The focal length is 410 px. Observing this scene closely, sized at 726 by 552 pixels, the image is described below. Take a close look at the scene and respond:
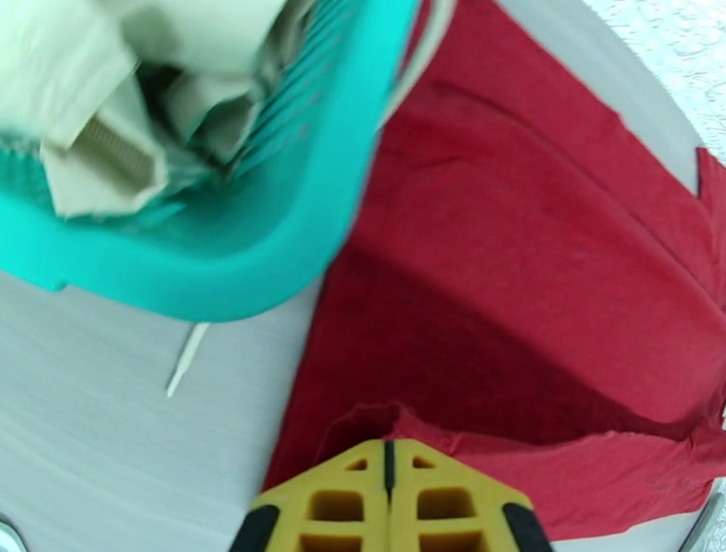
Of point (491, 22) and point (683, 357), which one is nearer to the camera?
point (491, 22)

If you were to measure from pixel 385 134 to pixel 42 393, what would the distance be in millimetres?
231

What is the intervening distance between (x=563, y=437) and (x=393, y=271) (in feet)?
0.615

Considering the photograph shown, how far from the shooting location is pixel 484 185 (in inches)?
9.00

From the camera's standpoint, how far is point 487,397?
23.3cm

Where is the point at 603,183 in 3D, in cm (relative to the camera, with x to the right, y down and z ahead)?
(18.6, -7.2, 27.0)

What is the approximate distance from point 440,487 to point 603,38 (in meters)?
0.424

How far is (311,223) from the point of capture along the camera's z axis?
0.300ft

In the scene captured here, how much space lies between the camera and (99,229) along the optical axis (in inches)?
2.98

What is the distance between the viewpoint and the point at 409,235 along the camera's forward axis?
0.215 m

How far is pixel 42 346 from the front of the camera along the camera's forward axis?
15.0cm

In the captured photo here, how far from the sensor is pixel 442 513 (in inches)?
2.79

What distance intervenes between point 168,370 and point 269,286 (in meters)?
0.120

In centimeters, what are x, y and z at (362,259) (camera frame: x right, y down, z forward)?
(0.0, -0.8, 20.6)

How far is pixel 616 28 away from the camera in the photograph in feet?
0.939

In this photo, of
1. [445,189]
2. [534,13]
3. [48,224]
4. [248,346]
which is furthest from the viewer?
[534,13]

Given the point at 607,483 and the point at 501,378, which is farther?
the point at 607,483

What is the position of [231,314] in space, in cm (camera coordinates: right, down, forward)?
(-2.9, 0.8, 8.6)

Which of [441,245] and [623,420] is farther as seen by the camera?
[623,420]

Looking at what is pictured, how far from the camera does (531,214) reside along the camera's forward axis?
0.796 ft

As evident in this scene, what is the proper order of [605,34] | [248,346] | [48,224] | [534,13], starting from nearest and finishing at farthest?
[48,224] < [248,346] < [534,13] < [605,34]

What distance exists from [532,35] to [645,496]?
1.568 feet
